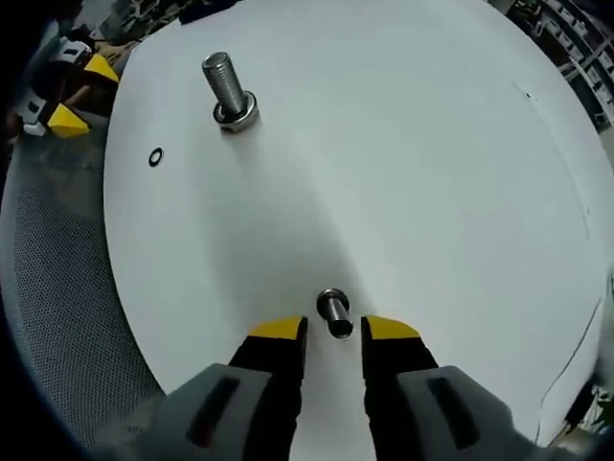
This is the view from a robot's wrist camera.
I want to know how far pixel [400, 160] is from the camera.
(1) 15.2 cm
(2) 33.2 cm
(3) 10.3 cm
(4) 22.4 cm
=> 1
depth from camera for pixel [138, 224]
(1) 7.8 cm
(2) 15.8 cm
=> 2
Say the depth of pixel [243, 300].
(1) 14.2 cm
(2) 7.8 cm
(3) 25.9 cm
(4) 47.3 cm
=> 1
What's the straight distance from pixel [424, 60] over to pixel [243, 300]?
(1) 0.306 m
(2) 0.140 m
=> 1
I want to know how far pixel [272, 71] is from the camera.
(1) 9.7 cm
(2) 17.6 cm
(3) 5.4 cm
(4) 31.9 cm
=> 2
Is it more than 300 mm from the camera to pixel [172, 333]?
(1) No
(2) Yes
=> 1
